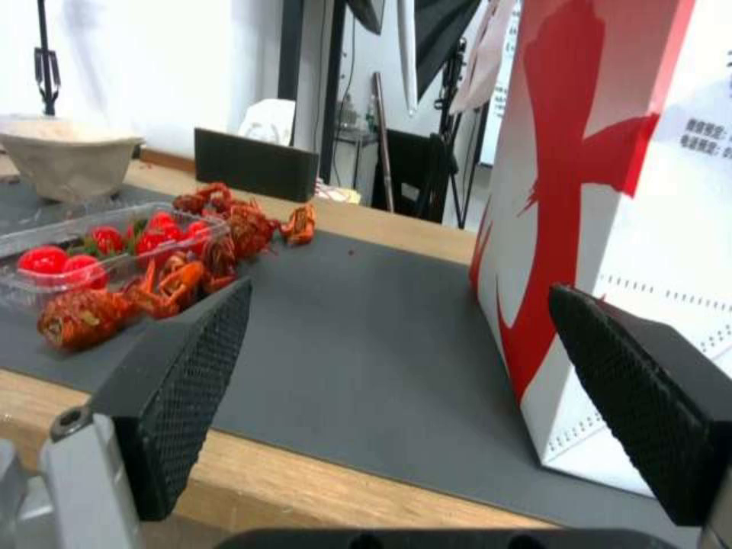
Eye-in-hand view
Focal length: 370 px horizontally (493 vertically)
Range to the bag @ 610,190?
19.1 cm from the camera.
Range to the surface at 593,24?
21.7 cm from the camera.
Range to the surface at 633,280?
19.3 cm from the camera.
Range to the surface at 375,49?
267.6 cm from the camera.
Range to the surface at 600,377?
9.9 cm from the camera.
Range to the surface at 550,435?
21.6 cm from the camera.
